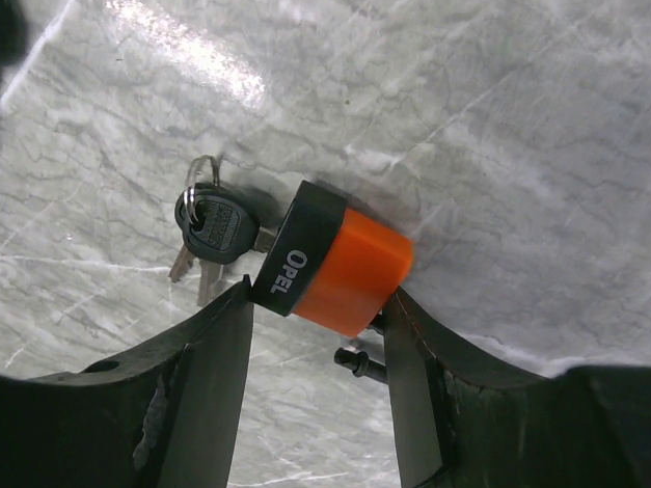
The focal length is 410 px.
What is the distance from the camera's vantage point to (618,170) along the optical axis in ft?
0.37

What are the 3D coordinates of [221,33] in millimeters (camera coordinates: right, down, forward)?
(-30, -61, 117)

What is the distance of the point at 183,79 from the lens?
0.13 metres

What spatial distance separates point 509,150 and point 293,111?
0.214ft

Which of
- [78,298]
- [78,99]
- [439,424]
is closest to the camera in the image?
[439,424]

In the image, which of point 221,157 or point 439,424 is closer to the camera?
point 439,424

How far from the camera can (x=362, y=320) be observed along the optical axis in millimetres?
142

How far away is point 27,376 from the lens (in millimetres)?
245

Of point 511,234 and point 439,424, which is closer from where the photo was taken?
point 439,424

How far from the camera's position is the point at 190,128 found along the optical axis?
13.5cm

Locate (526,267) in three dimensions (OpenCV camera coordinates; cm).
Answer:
(6.8, 0.8, 13.6)

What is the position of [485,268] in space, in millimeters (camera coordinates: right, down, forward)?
(55, 8, 140)

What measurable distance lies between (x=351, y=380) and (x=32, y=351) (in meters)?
0.18

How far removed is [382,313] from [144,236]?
99 mm

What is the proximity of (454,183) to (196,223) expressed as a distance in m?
0.09

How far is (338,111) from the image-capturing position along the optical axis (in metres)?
0.12

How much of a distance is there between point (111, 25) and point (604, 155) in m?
0.15

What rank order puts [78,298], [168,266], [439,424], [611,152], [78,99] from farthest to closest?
[78,298], [168,266], [78,99], [611,152], [439,424]

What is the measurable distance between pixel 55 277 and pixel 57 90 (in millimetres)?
93

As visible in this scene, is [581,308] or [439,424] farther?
[581,308]

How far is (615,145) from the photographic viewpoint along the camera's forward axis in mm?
110

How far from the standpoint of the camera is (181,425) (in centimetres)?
7.5

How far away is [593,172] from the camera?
0.378 ft
